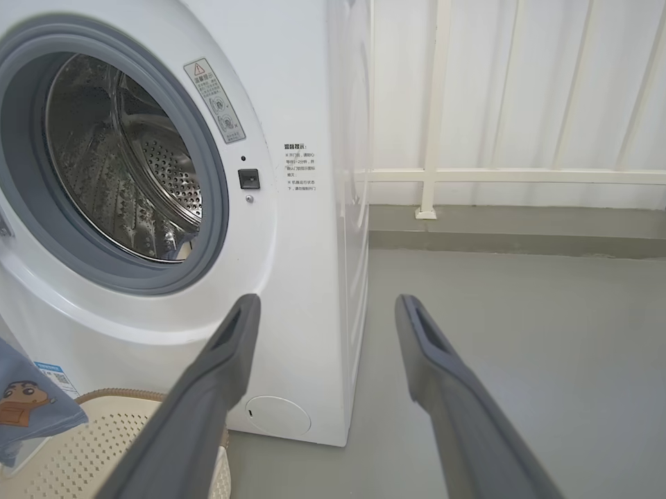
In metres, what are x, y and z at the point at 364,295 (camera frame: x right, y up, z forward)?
(0.068, -0.100, 0.732)

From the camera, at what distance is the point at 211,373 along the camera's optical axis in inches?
2.79

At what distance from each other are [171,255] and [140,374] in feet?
0.644

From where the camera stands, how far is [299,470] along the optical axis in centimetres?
51.6

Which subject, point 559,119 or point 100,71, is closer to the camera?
point 100,71

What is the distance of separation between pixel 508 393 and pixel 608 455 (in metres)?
0.159

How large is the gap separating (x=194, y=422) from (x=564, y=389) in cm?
75.3

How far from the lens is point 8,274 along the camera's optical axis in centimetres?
46.1

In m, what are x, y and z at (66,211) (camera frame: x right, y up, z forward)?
(-0.395, 0.056, 0.479)

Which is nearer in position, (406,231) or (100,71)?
(100,71)

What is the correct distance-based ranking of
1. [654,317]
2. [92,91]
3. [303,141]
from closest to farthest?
[303,141] < [92,91] < [654,317]

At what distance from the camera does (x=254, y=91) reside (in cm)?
29.2

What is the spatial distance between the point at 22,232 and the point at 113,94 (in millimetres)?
326

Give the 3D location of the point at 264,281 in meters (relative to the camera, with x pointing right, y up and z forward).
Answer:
(-0.078, -0.037, 0.390)

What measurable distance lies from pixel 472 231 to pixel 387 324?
45.8 centimetres

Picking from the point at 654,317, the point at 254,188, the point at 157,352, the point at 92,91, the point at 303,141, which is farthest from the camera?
the point at 654,317

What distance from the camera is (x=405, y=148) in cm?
108.2

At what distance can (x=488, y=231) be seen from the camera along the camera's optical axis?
1.068 meters

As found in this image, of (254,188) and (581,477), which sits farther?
(581,477)

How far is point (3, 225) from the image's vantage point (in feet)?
1.427

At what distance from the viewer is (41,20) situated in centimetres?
30.0

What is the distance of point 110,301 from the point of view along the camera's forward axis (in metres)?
0.480

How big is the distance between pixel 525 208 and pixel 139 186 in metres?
1.189
